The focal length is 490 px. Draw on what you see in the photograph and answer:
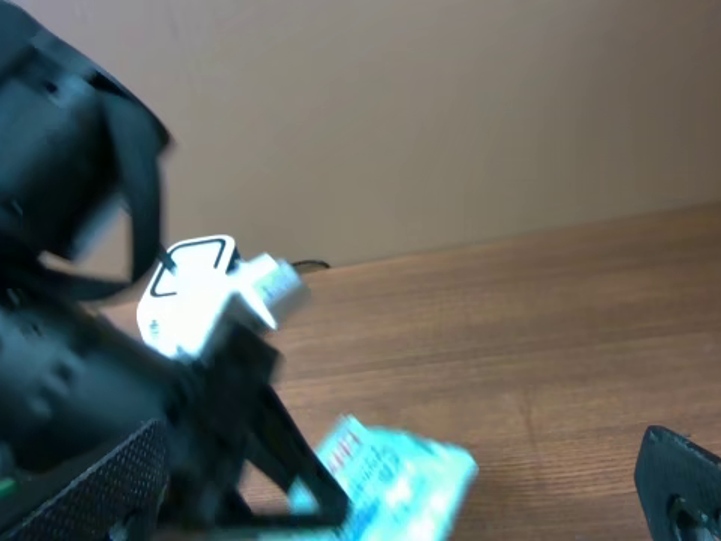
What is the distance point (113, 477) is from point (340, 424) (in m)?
0.309

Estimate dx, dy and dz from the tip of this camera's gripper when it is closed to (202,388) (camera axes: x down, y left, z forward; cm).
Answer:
(0.6, 6.1, 7.6)

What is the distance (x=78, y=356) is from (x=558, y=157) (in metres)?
0.542

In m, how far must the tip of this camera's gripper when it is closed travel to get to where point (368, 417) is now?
0.293

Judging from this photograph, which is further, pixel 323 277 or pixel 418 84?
pixel 323 277

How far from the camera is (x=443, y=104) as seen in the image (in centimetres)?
54.8

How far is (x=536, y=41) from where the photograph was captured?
508 millimetres

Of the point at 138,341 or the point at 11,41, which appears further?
the point at 138,341

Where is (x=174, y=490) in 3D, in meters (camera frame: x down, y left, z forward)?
(0.069, 0.058, 0.158)

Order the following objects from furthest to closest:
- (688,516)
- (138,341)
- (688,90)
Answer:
1. (688,90)
2. (138,341)
3. (688,516)

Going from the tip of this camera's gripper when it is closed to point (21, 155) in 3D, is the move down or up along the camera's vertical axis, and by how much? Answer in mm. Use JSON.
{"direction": "up", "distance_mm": 67}

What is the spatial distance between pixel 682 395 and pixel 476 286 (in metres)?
0.235

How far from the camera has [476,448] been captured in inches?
12.68

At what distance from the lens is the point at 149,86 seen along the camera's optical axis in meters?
0.570

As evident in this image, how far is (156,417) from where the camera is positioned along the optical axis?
164 millimetres

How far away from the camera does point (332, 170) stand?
0.596 meters

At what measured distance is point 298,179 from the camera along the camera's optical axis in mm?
605

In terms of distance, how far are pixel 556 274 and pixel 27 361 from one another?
0.466 m

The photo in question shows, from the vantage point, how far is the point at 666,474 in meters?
0.080

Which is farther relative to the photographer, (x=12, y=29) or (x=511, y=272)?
(x=511, y=272)

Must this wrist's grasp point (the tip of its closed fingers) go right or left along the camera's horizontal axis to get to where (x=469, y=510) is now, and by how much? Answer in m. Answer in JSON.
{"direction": "right", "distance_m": 0.056}

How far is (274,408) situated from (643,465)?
0.148 metres

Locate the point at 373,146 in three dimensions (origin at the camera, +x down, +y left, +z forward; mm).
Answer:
(-147, -16, 578)

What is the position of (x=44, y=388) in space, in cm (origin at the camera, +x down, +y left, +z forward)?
(3.5, 9.3, 15.2)

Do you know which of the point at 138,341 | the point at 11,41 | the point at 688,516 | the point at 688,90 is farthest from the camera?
the point at 688,90

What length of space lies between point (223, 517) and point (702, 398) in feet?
1.021

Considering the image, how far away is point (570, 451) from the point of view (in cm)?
30.0
